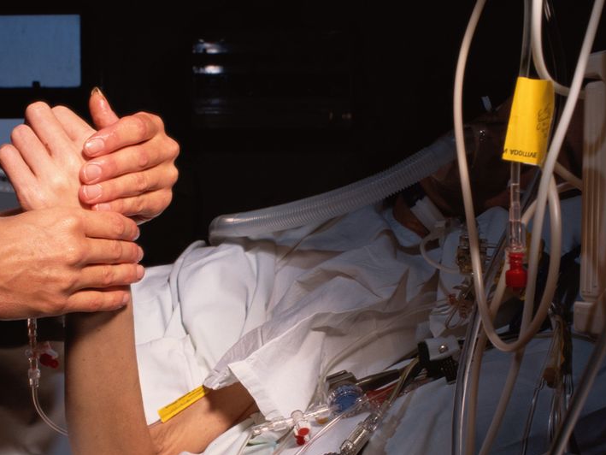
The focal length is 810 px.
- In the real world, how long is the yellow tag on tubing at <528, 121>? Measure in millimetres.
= 70
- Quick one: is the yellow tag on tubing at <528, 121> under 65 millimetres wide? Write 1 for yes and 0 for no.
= 1
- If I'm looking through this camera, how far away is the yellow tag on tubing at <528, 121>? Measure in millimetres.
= 682
